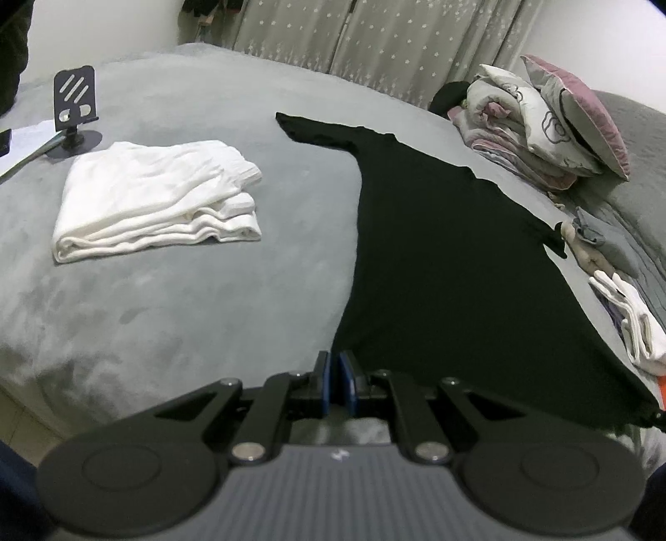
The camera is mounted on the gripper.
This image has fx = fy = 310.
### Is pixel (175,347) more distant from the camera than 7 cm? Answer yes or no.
Yes

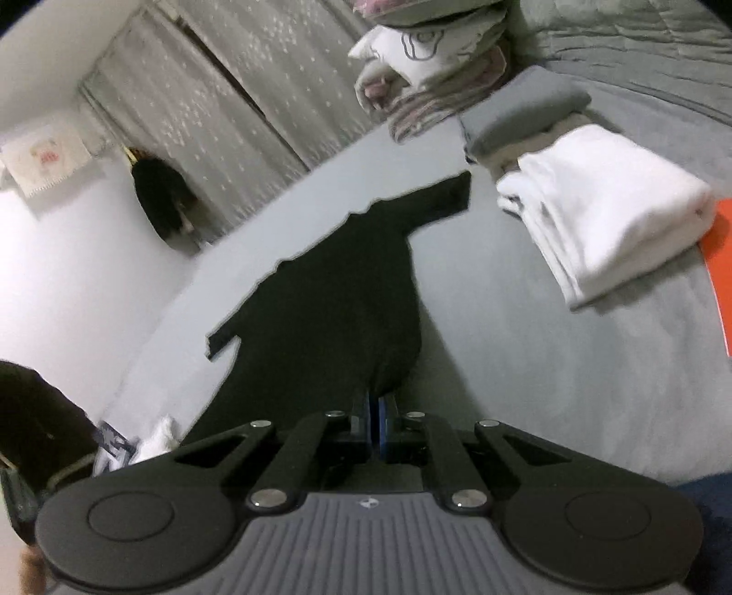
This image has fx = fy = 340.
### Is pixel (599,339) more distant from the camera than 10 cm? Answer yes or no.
Yes

